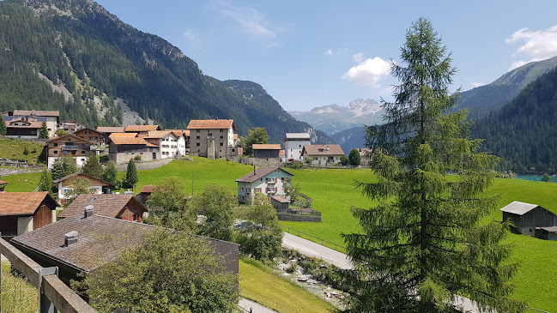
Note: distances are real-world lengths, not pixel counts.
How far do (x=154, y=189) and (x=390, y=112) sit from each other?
130 feet

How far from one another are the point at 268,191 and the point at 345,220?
1729 centimetres

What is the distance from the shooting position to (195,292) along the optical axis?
1491 cm

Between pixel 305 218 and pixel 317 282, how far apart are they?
22.1 meters

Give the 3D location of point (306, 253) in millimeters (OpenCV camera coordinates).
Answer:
(3284, 11247, 38250)

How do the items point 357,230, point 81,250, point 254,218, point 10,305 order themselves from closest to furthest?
point 10,305, point 81,250, point 254,218, point 357,230

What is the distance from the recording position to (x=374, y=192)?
14.2m

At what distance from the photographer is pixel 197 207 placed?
128 ft

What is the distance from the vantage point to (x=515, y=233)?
5125 cm

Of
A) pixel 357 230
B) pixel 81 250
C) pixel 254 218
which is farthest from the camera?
pixel 357 230

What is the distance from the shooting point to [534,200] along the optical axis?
2640 inches

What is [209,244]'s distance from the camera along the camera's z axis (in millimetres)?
22344

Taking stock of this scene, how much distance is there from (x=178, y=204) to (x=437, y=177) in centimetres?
3699

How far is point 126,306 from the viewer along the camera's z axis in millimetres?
13281

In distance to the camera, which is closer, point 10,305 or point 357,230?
point 10,305

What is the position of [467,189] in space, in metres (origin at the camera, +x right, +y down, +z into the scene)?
(7.20, 1.28, 12.59)

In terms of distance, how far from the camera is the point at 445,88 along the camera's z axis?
46.2ft

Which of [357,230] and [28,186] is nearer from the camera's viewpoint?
[357,230]

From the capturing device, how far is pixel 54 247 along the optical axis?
22.4 meters

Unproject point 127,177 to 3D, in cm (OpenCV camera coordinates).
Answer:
(-3086, 438, 6738)

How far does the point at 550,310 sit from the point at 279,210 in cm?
3823

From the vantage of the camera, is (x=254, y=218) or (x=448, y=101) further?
(x=254, y=218)

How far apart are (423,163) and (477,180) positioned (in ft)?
6.61
